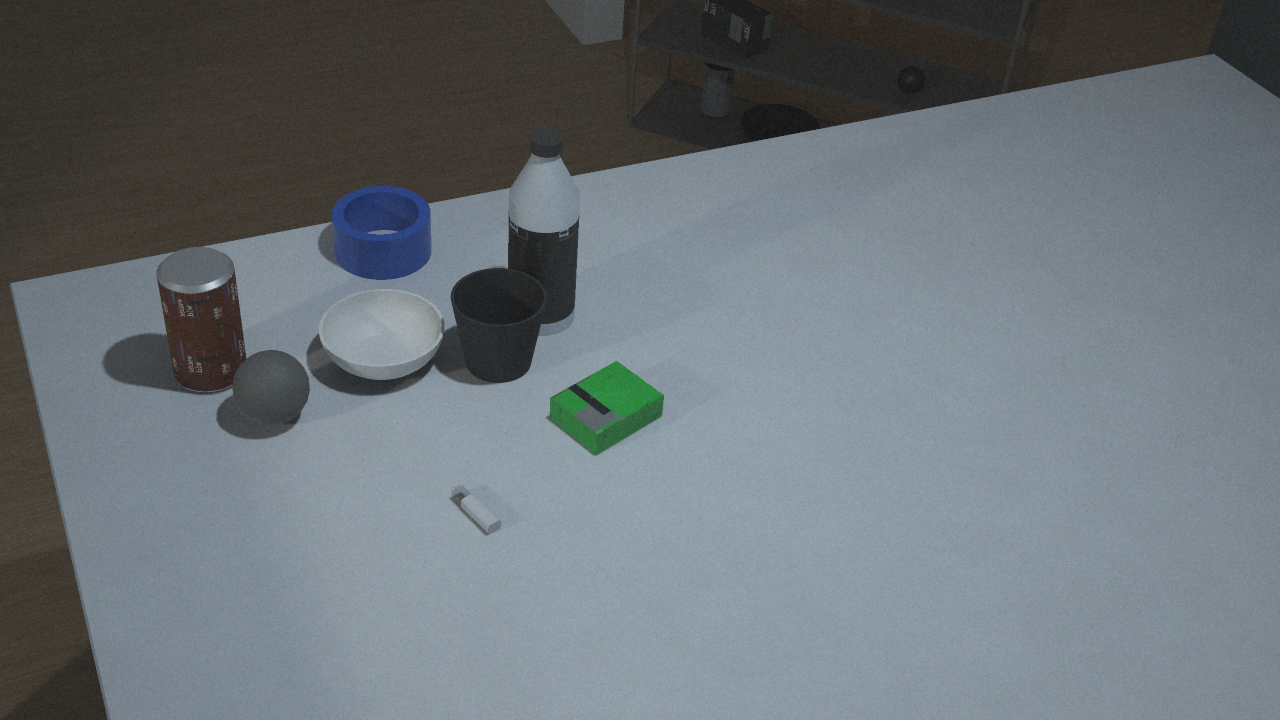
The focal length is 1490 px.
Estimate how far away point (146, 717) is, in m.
1.09
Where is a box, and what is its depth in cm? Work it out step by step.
Pixel: (606, 407)
Edges: (565, 430), (646, 382)
Apparent size = √((646 - 565)² + (430 - 382)²) = 94 px
Physical size ≈ 8.9 cm
Distance from the camera = focal length · physical size / apparent size = 1490 · 8.9 / 94 = 141.1 cm
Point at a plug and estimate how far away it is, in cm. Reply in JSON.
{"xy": [476, 509], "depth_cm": 126.0}
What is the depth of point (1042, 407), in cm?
142.9
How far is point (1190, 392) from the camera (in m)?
1.46
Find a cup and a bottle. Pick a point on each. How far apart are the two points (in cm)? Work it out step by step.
Cup: pixel (498, 306), depth ≈ 142.8 cm
Bottle: pixel (546, 228), depth ≈ 138.0 cm
Offset across the image ≈ 8.6 cm
Depth offset = 142.8 - 138.0 = 4.8 cm
Straight-line distance = √(offset across the image² + depth offset²) = √(8.6² + 4.8²) = 9.8 cm
